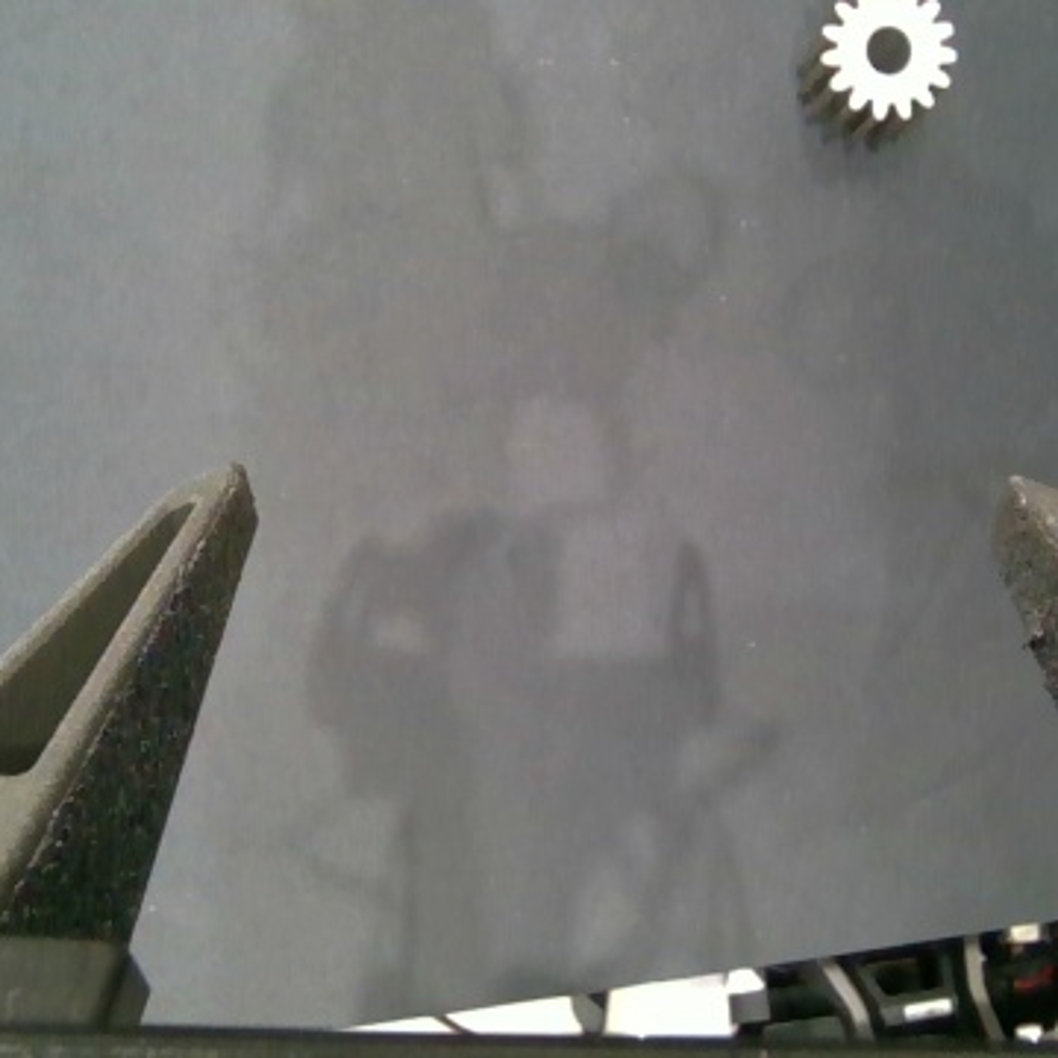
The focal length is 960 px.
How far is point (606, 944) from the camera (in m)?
0.323
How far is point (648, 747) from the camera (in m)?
0.322
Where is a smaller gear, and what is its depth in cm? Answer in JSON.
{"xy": [874, 74], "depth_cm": 29.2}
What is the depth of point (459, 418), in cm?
31.3
